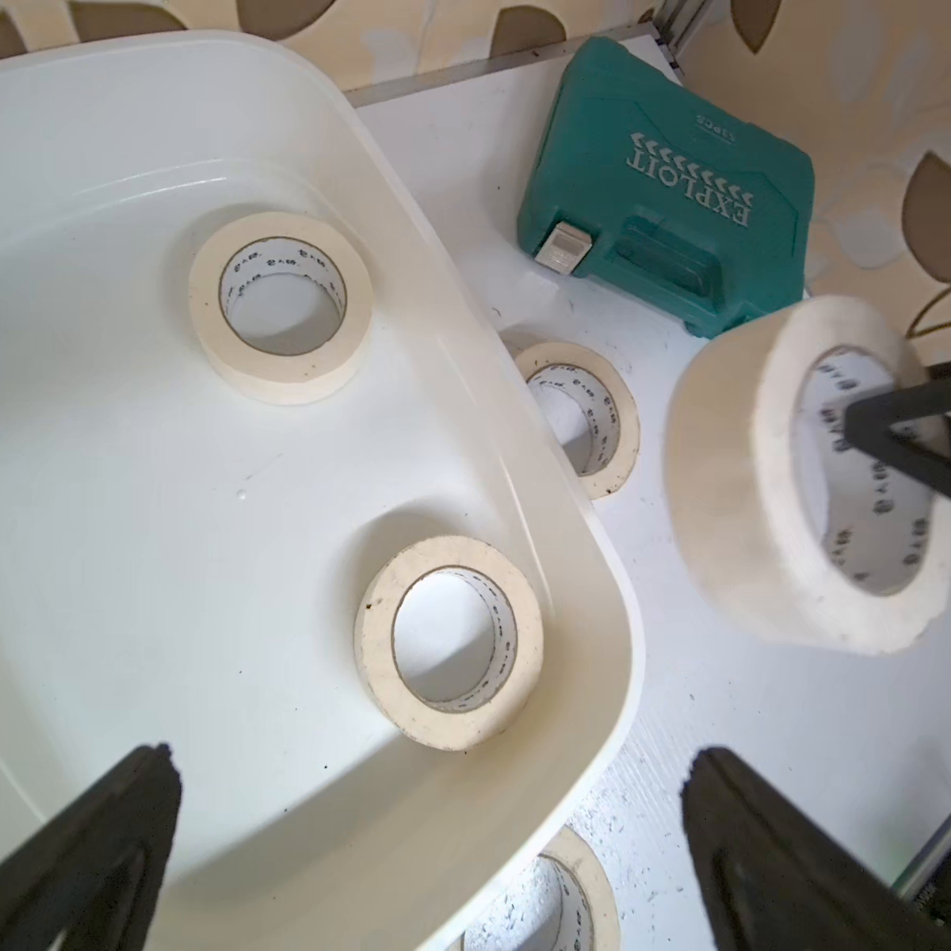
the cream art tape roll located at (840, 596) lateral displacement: Right 13 cm
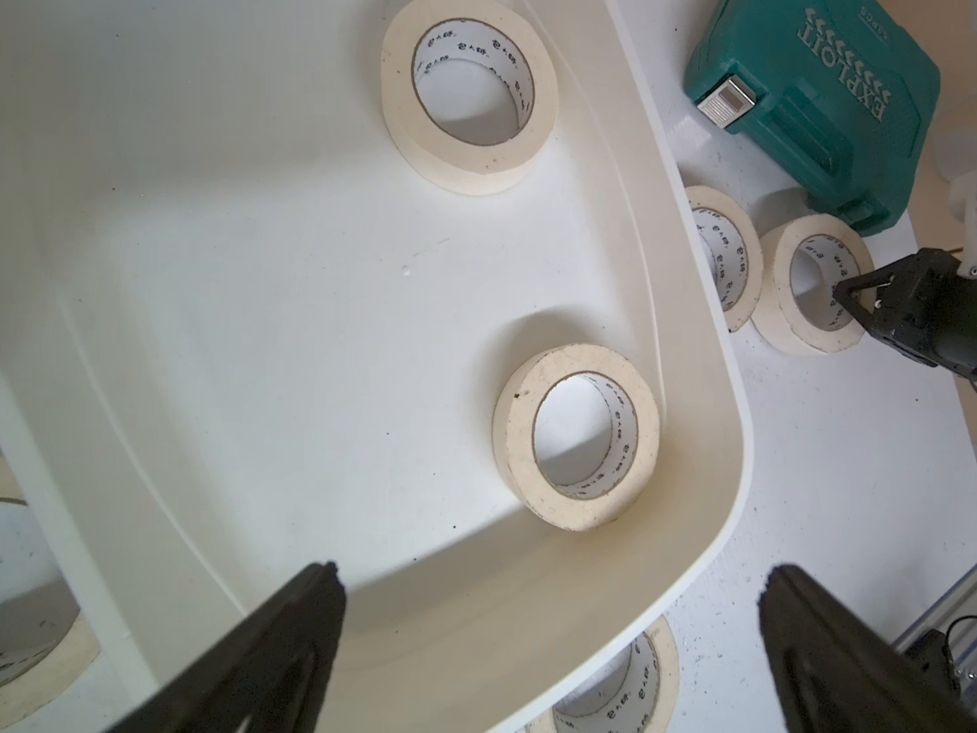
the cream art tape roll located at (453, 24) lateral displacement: Left 7 cm
